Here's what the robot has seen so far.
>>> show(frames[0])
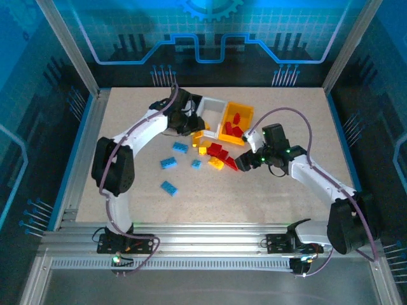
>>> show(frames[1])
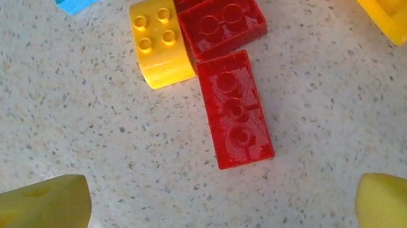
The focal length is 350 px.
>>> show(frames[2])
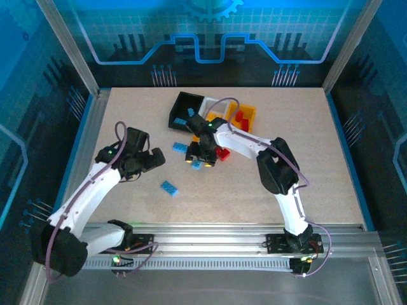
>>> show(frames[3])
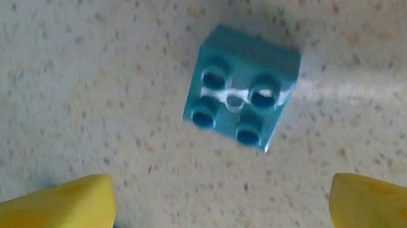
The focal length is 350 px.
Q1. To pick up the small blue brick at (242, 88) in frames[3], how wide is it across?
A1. around 3.1 cm

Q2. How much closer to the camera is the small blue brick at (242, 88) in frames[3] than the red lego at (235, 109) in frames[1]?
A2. 8.8 cm

